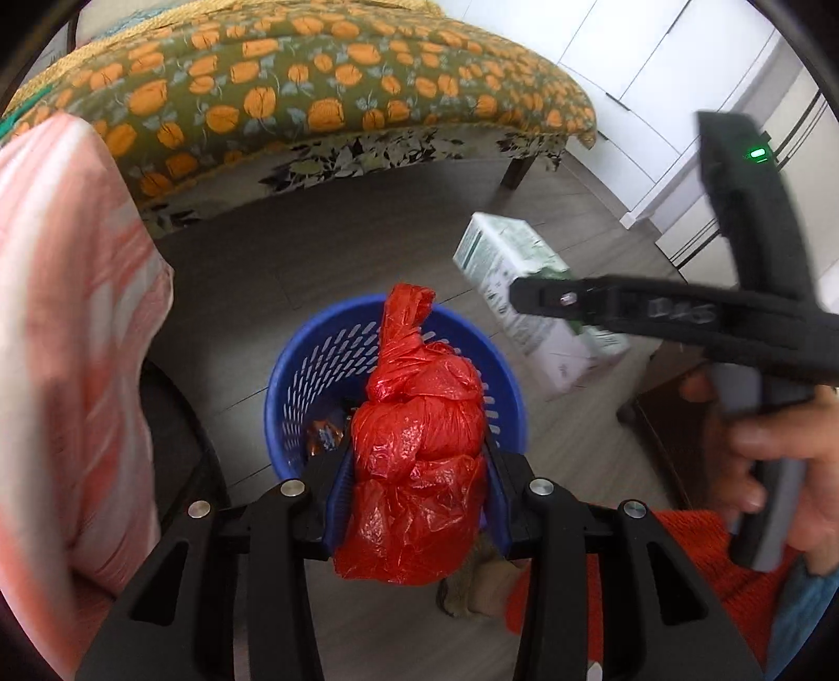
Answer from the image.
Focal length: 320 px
Q: Tell me if the knotted red plastic bag @ x=420, y=461 is wider than 2.4 centimeters. (yes/no)
A: Yes.
Q: Find the depth of the blue laundry-style waste basket @ x=294, y=377. I need it in centimetres.
A: Approximately 30.3 centimeters.
